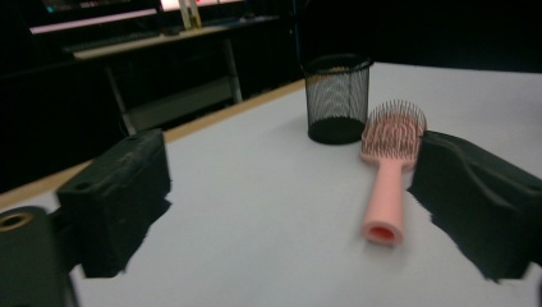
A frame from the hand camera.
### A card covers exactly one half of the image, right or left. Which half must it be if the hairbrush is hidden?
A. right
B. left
A

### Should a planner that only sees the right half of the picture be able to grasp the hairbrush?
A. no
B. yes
B

